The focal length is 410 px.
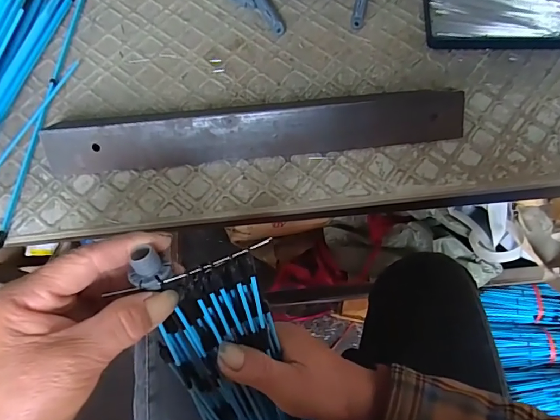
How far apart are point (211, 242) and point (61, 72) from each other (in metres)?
0.741

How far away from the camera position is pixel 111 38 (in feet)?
1.235

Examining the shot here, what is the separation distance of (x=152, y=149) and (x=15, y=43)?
0.145 meters

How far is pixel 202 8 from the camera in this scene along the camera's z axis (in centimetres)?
38.3

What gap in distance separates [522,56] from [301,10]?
0.198m

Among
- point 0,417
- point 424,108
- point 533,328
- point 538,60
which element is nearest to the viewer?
point 0,417

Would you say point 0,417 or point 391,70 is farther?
point 391,70

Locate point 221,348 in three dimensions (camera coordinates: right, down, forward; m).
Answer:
(-0.034, 0.082, 0.244)

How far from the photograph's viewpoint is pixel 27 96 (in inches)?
14.10

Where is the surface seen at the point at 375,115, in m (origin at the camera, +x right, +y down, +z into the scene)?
(0.074, -0.072, 0.313)

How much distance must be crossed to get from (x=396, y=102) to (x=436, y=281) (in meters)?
0.287

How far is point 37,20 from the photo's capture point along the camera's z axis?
0.363 metres

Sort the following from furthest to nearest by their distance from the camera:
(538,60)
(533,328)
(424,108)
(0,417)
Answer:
(533,328) > (538,60) > (424,108) > (0,417)

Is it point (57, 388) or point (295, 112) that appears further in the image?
point (295, 112)

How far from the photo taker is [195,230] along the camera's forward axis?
107.3cm

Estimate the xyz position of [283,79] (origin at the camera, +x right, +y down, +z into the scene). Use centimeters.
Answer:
(0.4, -11.0, 35.1)

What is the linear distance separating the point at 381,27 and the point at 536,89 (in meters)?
0.142

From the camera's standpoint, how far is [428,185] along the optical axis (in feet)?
1.013

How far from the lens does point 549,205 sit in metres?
0.818

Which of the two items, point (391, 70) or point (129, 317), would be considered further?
point (391, 70)

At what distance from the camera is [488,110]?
0.330 metres

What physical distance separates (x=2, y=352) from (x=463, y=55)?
37.9 centimetres

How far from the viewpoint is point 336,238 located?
3.244 ft
